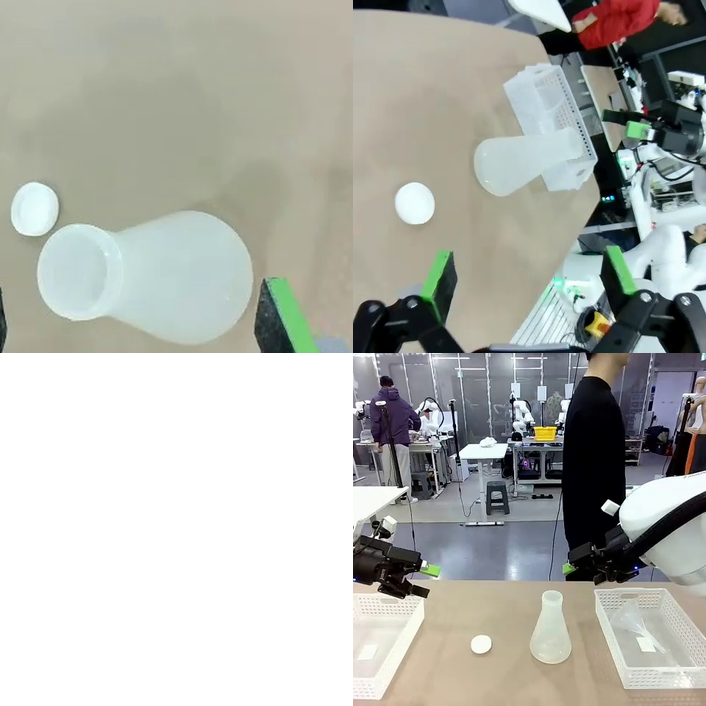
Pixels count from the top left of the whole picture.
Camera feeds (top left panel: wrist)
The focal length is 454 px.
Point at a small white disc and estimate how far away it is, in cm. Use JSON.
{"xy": [33, 208], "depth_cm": 44.7}
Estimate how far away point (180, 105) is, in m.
0.400
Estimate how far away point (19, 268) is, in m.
0.451
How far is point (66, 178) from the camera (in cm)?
44.6
